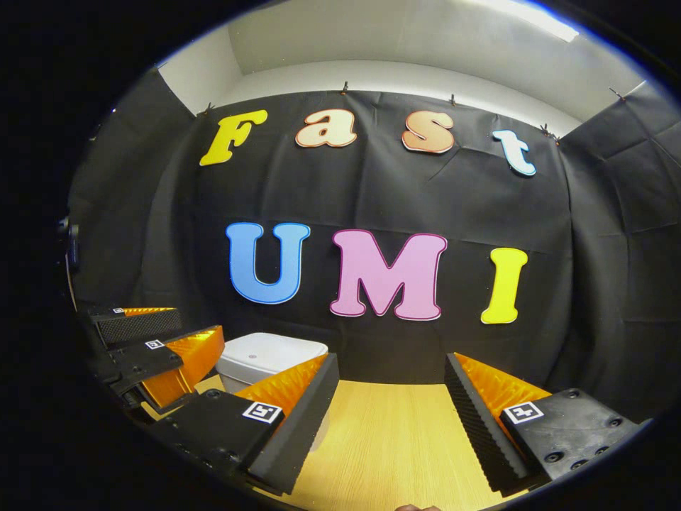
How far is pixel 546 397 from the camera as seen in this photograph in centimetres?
4.4

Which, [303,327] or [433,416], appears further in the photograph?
[303,327]

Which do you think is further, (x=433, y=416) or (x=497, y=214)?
(x=497, y=214)

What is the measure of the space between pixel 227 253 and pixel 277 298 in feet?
0.85

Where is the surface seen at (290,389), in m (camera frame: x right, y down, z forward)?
(-0.030, 0.076, 0.095)

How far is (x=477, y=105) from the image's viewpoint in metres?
0.68

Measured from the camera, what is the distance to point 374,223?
0.69 m

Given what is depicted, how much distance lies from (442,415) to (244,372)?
0.57 m

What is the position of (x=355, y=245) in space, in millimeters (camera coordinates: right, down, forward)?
(46, -33, 693)

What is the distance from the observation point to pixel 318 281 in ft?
2.35

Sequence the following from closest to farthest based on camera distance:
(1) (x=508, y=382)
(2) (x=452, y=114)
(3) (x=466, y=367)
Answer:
1. (1) (x=508, y=382)
2. (3) (x=466, y=367)
3. (2) (x=452, y=114)

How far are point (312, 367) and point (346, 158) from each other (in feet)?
2.45

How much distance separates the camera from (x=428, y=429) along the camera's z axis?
40.5 cm

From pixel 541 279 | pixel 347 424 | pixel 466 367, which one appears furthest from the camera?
pixel 541 279

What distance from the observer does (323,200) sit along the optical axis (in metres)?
0.72

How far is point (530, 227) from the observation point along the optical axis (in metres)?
0.60

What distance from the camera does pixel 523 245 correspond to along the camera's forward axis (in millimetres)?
605

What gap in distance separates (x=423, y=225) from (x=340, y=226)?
0.26 meters

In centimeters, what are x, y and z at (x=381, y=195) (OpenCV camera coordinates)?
(12.5, -21.9, 69.1)

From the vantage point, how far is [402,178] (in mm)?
685

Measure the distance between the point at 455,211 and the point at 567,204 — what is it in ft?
1.95

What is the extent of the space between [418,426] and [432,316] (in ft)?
1.33

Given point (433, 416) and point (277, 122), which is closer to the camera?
point (433, 416)
